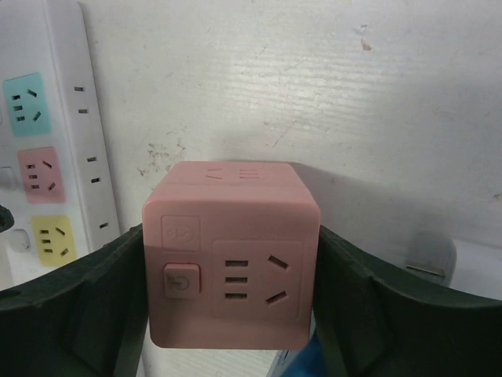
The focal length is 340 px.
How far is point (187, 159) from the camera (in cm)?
19.9
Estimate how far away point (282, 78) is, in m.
0.169
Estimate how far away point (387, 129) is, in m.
0.156
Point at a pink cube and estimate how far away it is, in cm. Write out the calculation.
Pixel: (230, 212)
Opposite edges: (145, 254), (315, 257)
Span in the image = sqrt((315 - 145)^2 + (257 - 254)^2) = 170 px
Real span ≈ 5.7 cm
Depth = focal length * real span / span in the image = 340 * 5.7 / 170 = 11.4 cm
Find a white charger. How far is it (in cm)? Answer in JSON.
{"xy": [20, 35], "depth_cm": 18.9}
